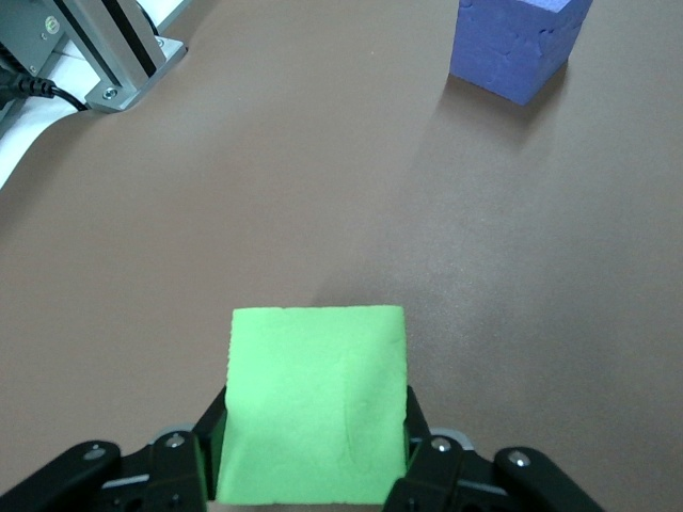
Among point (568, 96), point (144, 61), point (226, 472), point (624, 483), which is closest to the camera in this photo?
point (226, 472)

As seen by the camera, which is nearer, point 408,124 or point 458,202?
point 458,202

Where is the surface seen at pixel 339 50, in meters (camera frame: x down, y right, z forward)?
(-0.162, -0.004, 0.317)

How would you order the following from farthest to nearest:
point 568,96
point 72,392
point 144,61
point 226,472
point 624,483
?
point 144,61
point 568,96
point 72,392
point 624,483
point 226,472

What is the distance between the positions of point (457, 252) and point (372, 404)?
122 mm

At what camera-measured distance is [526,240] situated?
0.225 m

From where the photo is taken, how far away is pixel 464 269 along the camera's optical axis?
0.222m

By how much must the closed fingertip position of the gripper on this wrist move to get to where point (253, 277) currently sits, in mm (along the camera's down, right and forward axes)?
(-52, -41, 70)

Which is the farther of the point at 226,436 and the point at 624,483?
the point at 624,483

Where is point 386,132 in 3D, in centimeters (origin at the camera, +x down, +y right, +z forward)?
(-8.4, 2.8, 27.3)

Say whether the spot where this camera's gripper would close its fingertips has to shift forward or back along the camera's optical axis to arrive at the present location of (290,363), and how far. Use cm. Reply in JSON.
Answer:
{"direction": "back", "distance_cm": 2.9}

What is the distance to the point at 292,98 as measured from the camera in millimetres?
298

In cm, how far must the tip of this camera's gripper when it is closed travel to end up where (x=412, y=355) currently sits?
6.1

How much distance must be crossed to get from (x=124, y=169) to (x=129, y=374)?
5.78 inches

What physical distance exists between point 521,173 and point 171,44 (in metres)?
0.288

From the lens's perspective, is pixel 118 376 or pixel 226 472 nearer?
pixel 226 472

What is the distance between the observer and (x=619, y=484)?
0.169 m

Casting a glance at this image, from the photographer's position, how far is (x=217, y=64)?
0.326 meters

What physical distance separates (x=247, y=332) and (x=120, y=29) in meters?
0.260

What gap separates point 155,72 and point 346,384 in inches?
11.90

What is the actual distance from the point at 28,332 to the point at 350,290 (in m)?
0.186

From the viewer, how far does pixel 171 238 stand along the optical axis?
0.253 m

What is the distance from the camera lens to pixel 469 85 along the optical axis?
284 millimetres

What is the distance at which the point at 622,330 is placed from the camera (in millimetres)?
198

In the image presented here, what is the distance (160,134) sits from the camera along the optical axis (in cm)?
29.6

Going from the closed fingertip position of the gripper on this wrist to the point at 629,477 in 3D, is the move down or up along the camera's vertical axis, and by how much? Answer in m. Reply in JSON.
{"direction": "down", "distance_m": 0.028}

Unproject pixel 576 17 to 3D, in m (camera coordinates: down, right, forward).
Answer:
(-0.146, 0.139, 0.246)
